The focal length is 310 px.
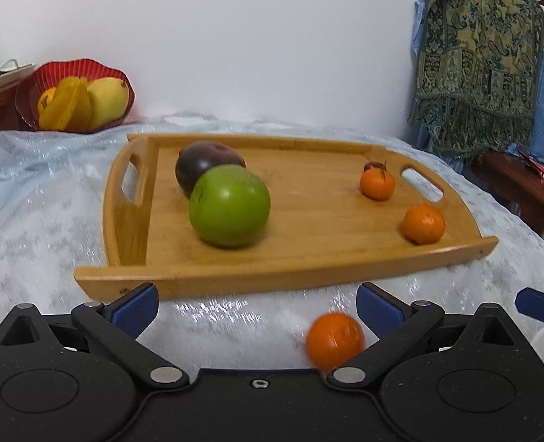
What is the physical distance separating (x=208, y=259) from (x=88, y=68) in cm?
50.5

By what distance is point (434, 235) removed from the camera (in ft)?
0.847

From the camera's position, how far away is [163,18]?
0.513 meters

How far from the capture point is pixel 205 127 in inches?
19.85

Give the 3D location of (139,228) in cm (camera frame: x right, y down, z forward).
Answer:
(-10.2, 0.7, 22.6)

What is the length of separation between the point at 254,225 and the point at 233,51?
530mm

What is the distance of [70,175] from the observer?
0.984ft

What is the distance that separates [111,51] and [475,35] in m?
0.877

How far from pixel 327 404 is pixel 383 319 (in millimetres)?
65

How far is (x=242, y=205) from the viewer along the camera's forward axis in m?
0.209

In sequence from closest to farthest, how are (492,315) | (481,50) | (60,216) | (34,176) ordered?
(492,315) < (60,216) < (34,176) < (481,50)

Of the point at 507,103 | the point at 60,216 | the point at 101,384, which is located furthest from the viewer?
the point at 507,103

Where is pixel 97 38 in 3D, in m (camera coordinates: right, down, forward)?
(-0.357, -0.375, 0.488)

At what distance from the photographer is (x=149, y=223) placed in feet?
0.805

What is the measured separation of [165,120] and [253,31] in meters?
0.276

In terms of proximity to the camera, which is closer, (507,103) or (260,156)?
(260,156)

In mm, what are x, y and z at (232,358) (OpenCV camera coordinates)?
(-22, 81, 169)

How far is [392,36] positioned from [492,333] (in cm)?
81.0

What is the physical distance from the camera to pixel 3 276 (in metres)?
0.176

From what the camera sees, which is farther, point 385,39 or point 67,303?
point 385,39

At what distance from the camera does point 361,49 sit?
66.4 cm

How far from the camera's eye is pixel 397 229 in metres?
0.296

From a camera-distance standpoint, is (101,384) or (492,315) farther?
(492,315)
